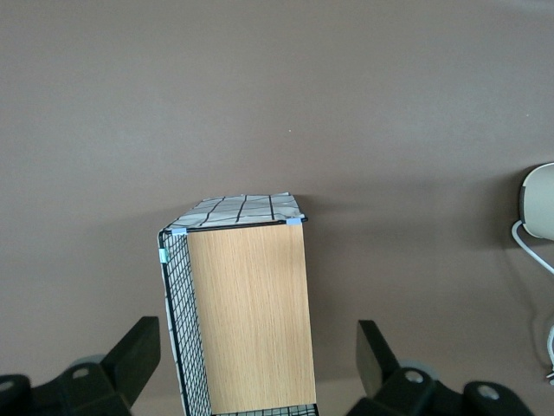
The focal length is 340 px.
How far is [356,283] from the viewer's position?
60.4cm

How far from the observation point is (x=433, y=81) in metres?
0.557

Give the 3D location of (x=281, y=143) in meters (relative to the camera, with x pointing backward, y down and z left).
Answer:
(-0.565, -0.116, -0.004)

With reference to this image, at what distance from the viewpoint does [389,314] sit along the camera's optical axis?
0.615 meters

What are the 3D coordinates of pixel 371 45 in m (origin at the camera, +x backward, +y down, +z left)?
(-0.545, -0.272, -0.151)

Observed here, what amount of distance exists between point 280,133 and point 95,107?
1.005ft

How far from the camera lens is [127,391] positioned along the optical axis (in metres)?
0.117

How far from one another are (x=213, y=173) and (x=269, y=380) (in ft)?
1.082

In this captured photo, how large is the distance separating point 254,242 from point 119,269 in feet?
1.067

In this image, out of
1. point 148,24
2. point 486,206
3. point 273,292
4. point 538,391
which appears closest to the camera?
point 273,292

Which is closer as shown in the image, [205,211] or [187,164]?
[205,211]

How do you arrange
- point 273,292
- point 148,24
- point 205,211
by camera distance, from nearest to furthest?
1. point 273,292
2. point 205,211
3. point 148,24

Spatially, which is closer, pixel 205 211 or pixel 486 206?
pixel 205 211

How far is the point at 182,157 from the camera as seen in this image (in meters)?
0.562

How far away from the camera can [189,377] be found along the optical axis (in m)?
0.377

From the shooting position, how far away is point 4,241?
542 mm

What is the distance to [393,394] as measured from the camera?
89mm

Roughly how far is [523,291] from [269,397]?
504 mm

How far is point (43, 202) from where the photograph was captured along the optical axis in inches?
22.31

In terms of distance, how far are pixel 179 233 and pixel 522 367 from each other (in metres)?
0.691

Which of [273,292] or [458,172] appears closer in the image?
[273,292]

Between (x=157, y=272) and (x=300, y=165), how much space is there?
1.022 feet

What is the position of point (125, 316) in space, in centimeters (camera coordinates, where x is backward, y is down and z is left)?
(-59.6, 18.6, 27.5)
